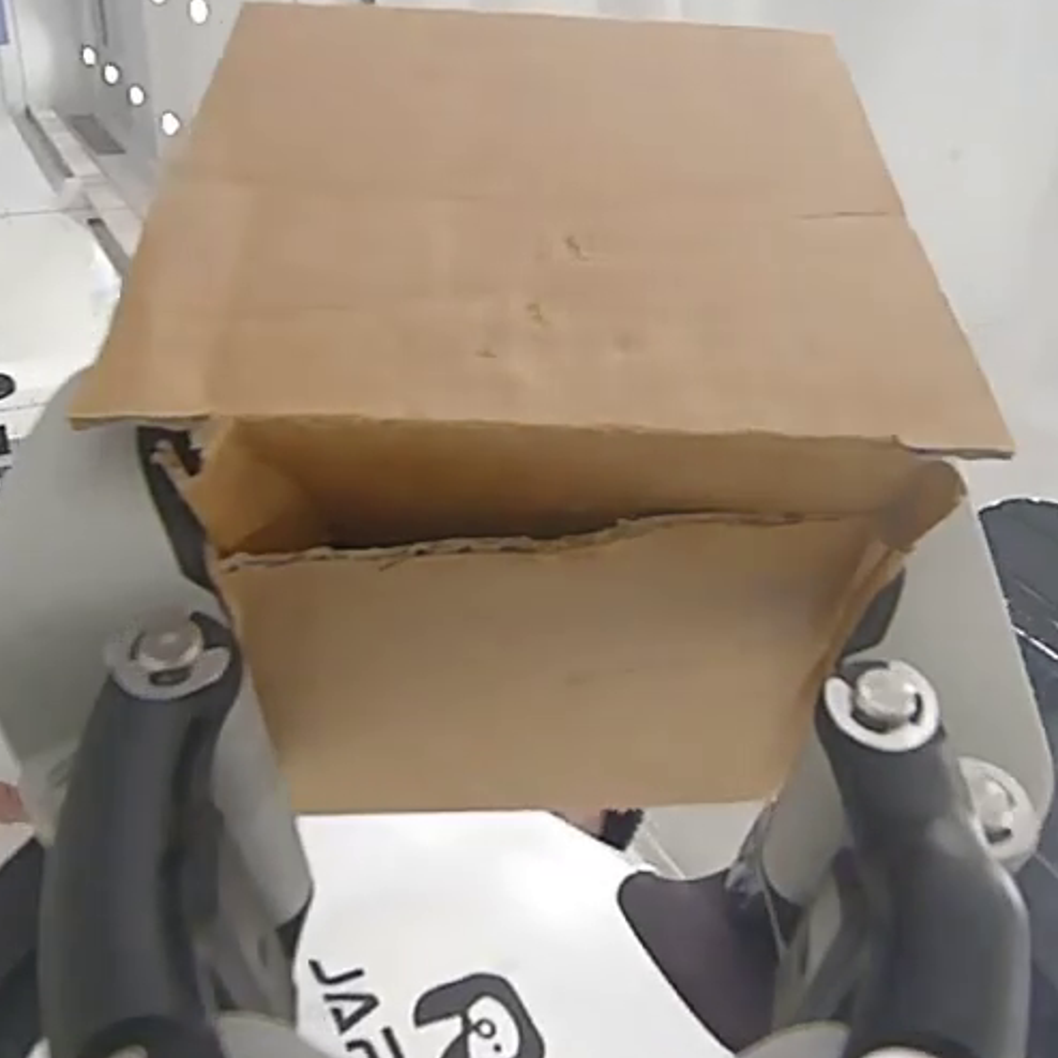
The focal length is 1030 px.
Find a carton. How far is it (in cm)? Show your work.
Position in the image: (521, 313)
Edge pixels: (69, 410), (999, 410)
Apparent size = 999 − 69 = 930 px
Physical size ≈ 8.7 cm
Depth = focal length × physical size / apparent size = 1030 × 8.7 / 930 = 9.6 cm
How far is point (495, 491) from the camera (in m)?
0.102
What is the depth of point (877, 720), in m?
0.086
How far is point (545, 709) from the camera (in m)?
0.120
